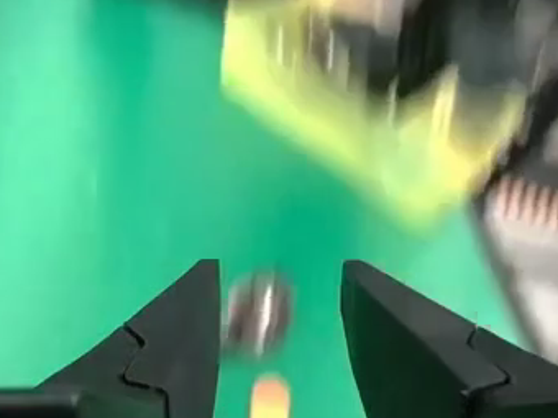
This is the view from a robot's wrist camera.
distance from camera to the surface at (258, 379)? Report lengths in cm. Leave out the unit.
30.4
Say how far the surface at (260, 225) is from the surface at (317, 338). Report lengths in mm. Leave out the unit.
93
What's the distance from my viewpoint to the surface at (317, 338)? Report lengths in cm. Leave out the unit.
33.9
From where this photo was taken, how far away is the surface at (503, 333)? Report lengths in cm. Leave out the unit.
41.0
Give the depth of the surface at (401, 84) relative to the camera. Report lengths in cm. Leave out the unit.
42.0
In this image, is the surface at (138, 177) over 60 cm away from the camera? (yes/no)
no
